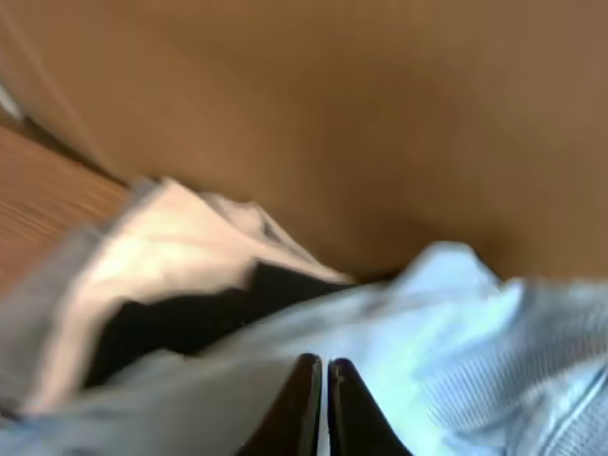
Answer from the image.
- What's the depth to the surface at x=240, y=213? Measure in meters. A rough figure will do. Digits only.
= 0.26
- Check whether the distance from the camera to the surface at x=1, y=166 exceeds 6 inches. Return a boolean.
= true
